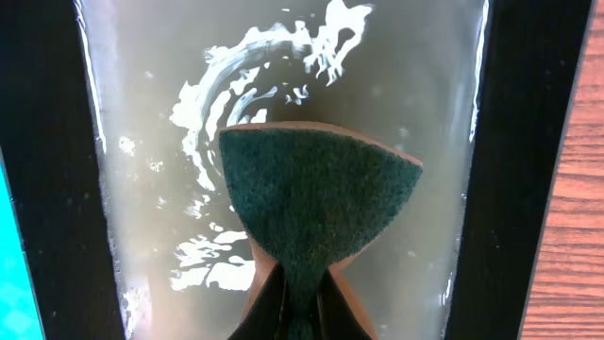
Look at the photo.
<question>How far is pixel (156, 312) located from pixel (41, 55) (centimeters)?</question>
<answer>12.8 cm</answer>
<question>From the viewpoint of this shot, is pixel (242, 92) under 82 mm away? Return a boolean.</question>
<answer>false</answer>
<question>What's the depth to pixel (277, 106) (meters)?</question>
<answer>0.135 m</answer>
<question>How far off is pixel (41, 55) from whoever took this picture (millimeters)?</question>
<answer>109 mm</answer>
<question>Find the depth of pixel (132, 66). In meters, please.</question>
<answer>0.129 m</answer>
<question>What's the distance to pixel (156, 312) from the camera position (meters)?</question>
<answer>0.160 m</answer>
